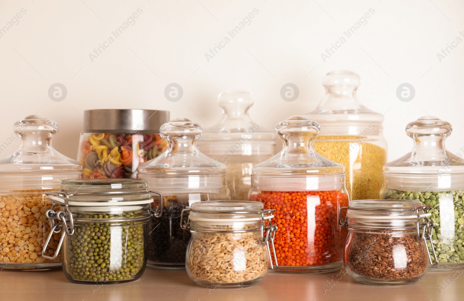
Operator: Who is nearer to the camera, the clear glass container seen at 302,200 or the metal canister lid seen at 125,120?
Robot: the clear glass container
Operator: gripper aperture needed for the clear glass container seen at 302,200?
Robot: approximately 4.6 in
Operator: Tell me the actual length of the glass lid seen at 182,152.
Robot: approximately 4.2 in
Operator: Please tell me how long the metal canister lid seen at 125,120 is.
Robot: approximately 4.6 in
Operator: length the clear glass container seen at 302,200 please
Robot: approximately 7.3 in
